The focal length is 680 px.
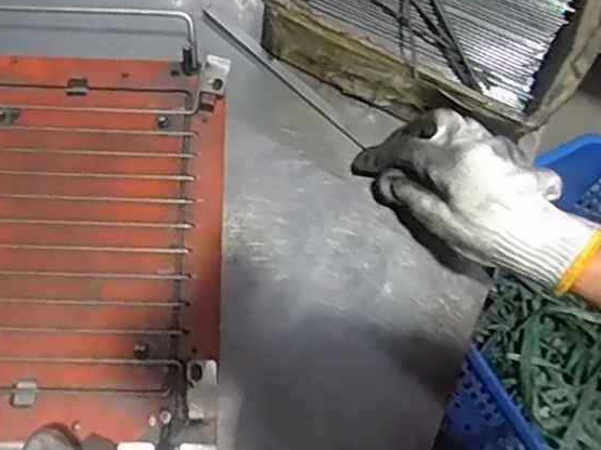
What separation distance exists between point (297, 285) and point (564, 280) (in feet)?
0.588

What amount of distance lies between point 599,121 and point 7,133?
1295 mm

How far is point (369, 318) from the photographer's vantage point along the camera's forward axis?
20.04 inches

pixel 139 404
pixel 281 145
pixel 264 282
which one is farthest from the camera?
pixel 281 145

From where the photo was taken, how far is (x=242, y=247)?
51.7 cm

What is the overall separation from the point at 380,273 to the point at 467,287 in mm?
66

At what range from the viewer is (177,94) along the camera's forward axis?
21.65 inches

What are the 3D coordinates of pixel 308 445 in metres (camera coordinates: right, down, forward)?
(0.003, 0.145, 0.470)

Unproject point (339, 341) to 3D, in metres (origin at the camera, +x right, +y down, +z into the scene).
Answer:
(0.026, 0.081, 0.498)

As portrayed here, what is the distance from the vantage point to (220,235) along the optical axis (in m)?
0.516

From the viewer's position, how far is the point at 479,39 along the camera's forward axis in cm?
56.0

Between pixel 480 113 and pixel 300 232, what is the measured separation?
160 mm

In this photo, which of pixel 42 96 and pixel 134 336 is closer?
pixel 134 336

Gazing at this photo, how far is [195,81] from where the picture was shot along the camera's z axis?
55.5cm

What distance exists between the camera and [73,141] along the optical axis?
0.522 metres

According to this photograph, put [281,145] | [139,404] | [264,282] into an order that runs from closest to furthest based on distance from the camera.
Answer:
1. [139,404]
2. [264,282]
3. [281,145]

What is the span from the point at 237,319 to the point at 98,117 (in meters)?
0.199

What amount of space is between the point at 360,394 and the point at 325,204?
0.475 ft

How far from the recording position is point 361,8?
56.0 cm

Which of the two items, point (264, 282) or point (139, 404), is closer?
point (139, 404)

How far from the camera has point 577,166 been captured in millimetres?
1115

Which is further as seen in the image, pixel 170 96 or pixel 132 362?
pixel 170 96

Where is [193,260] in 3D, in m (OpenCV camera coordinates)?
(-0.079, 0.025, 0.498)
